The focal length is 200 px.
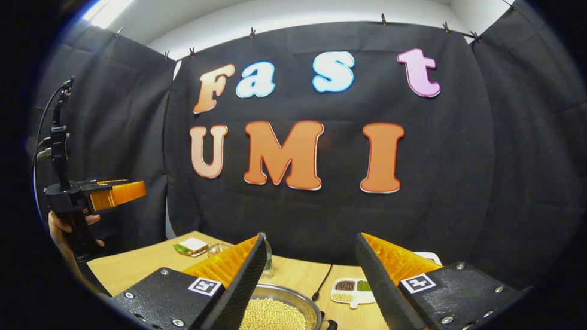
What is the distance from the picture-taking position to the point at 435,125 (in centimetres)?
51.7

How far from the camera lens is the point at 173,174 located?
921 mm

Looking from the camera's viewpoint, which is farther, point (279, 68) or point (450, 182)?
point (279, 68)

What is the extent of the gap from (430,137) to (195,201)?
107.5 cm

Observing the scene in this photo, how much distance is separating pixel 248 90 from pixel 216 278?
784 millimetres

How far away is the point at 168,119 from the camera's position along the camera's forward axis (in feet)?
3.030

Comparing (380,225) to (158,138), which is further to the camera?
(158,138)

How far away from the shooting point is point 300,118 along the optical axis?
671 mm

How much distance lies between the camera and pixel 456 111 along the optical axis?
1.580ft

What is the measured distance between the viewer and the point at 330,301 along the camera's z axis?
0.445 m

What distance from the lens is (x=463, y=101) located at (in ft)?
1.523

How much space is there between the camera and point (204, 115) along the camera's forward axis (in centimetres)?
82.1

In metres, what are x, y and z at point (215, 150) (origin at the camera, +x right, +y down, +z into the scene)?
(-0.339, -0.071, 0.813)

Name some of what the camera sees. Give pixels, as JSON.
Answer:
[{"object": "pot", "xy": [274, 323]}, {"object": "divided dish", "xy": [352, 290]}, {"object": "sandwich plate", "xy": [192, 246]}]

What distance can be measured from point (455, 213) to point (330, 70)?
0.743 meters

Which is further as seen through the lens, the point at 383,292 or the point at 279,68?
the point at 279,68

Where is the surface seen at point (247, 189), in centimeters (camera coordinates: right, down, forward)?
(-18.7, 11.2, 78.1)

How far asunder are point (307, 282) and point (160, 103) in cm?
123.1
